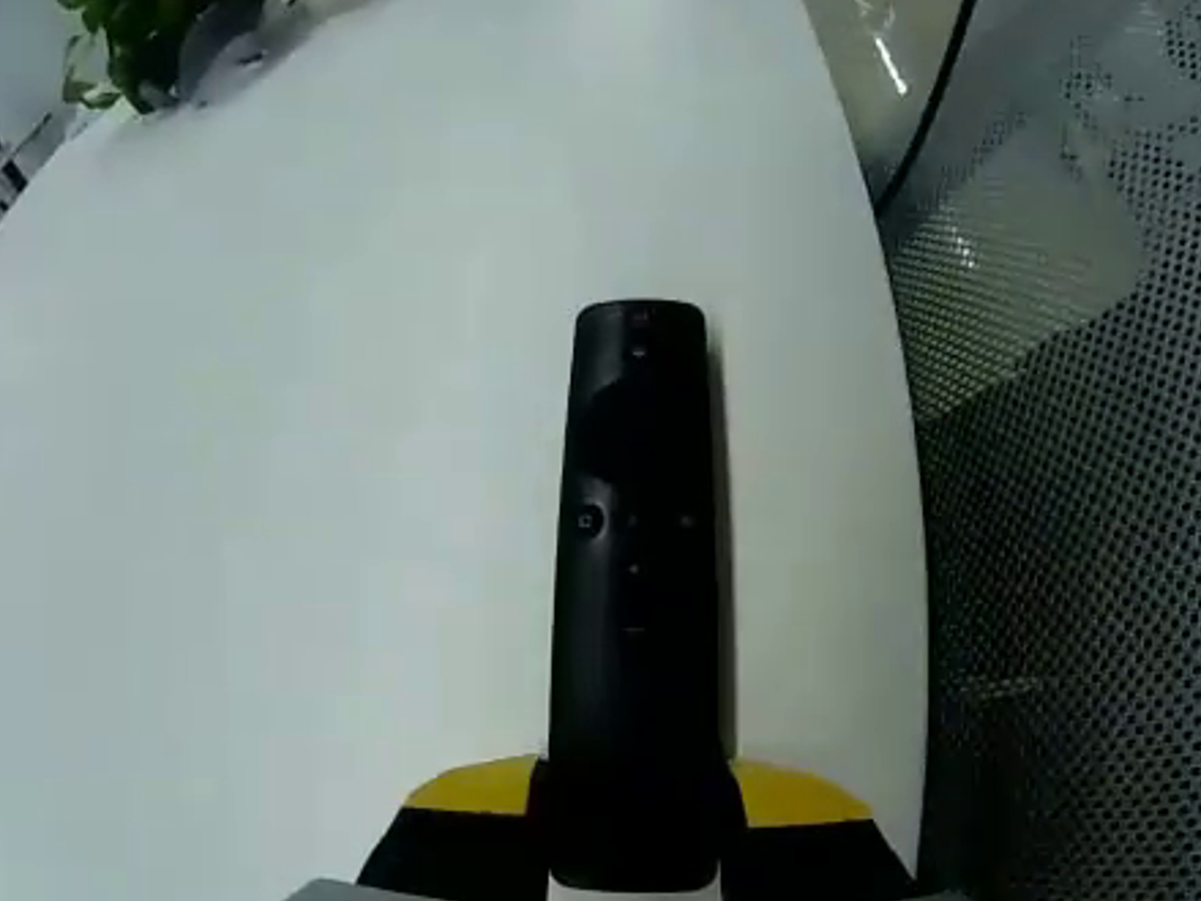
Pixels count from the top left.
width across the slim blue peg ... Not in frame
black remote control in frame ... YES
camera depth of the white tabletop seen at (285, 457) ... 168 millimeters
